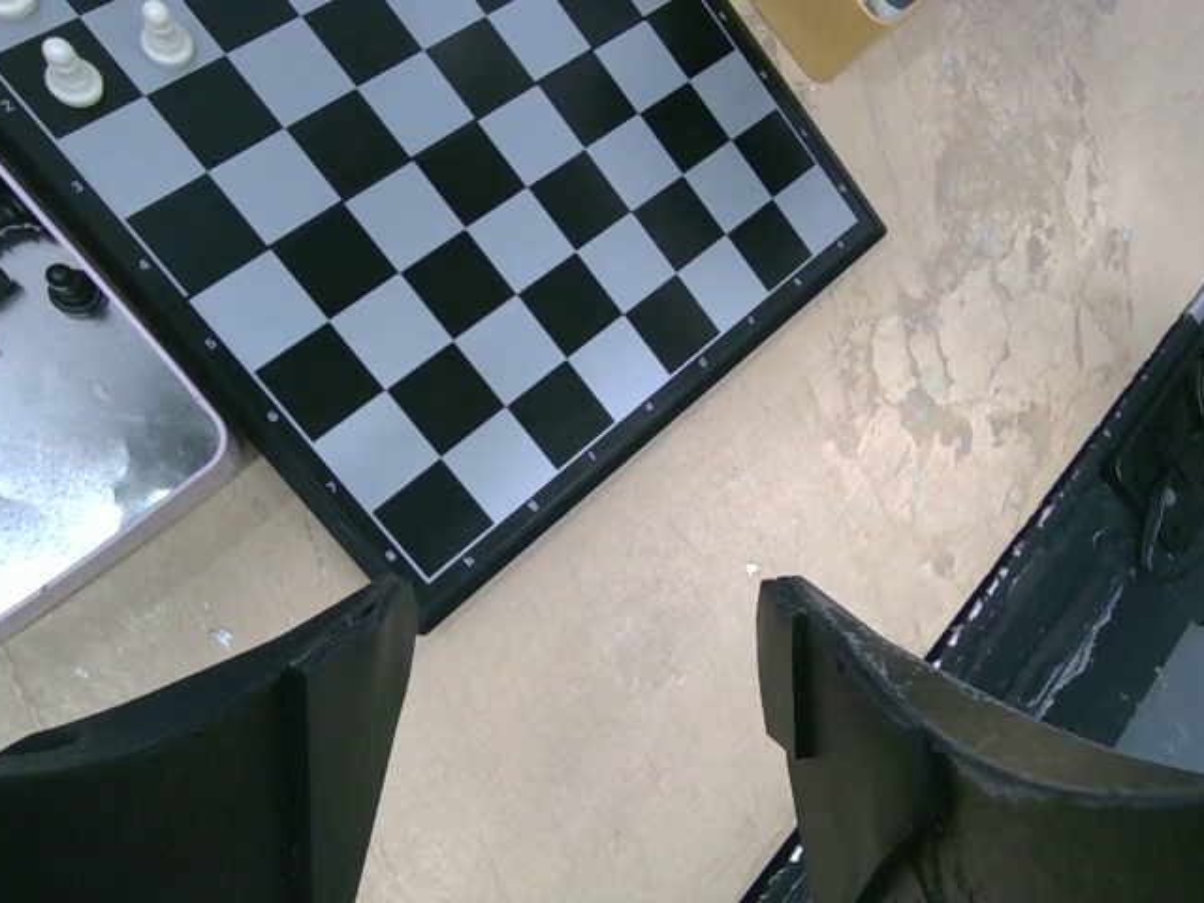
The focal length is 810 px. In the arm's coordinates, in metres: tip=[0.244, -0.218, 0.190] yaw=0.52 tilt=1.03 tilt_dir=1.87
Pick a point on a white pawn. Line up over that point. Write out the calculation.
White pawn: pixel (76, 83)
Going straight down, the gripper lands at: (465, 594)
Offset right in the image ≈ -0.136 m
Offset up in the image ≈ 0.165 m
Image right, in the arm's axes = (cos(yaw), sin(yaw)) = (cos(0.52), sin(0.52)) = (0.868, 0.497)
Image up, in the arm's axes = (-sin(yaw), cos(yaw)) = (-0.497, 0.868)
Move = offset right × image right + offset up × image up = -0.136 × (0.868, 0.497) + 0.165 × (-0.497, 0.868) = (-0.200, 0.076) m
Goal = tip + move = (0.244, -0.218) + (-0.200, 0.076) = (0.044, -0.142) m
Length of the move = √((-0.200)² + 0.076²) = 0.214 m
Lined up to begin with (within 0.02 m)? 0.214 ≥ 0.02, so no
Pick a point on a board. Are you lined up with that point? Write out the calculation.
Board: pixel (463, 217)
Going straight down, the gripper lands at: (465, 594)
Offset right in the image ≈ -0.007 m
Offset up in the image ≈ 0.143 m
Image right, in the arm's axes = (cos(yaw), sin(yaw)) = (cos(0.52), sin(0.52)) = (0.868, 0.497)
Image up, in the arm's axes = (-sin(yaw), cos(yaw)) = (-0.497, 0.868)
Move = offset right × image right + offset up × image up = -0.007 × (0.868, 0.497) + 0.143 × (-0.497, 0.868) = (-0.077, 0.121) m
Goal = tip + move = (0.244, -0.218) + (-0.077, 0.121) = (0.167, -0.097) m
Length of the move = √((-0.077)² + 0.121²) = 0.143 m
Lined up (within 0.02 m)? 0.143 ≥ 0.02, so no
